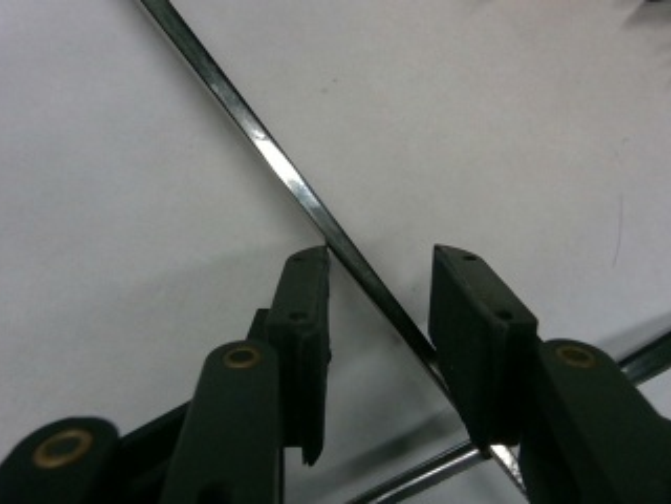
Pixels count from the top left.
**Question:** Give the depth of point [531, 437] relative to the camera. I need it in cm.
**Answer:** 6.6 cm.

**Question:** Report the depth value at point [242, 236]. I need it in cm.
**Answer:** 11.1 cm.

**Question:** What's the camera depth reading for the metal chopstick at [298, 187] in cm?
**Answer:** 11.5 cm.

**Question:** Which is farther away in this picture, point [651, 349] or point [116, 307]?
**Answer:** Point [651, 349].

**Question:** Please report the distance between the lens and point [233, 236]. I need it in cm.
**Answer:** 11.0 cm.

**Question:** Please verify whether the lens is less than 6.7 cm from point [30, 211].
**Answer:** No.

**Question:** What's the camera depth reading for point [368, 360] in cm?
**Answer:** 11.3 cm.

